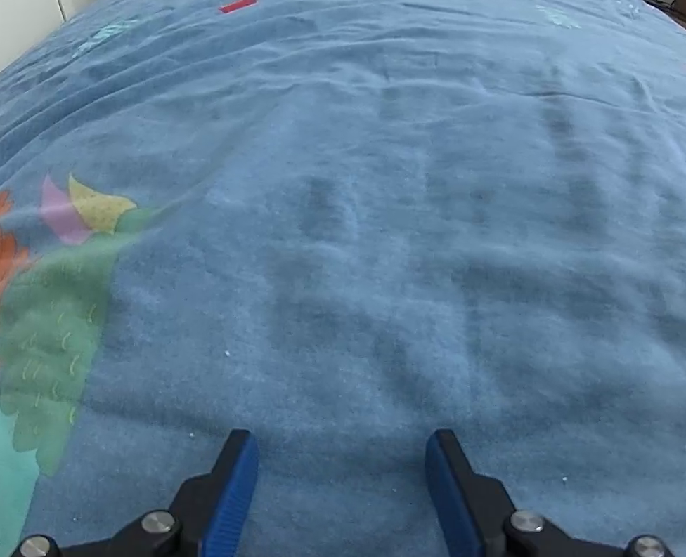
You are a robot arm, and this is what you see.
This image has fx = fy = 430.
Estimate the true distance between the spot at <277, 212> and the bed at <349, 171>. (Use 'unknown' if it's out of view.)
3.9cm.
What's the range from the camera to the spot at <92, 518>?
10.4cm.
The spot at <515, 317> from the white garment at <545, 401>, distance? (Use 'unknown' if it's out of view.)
unknown
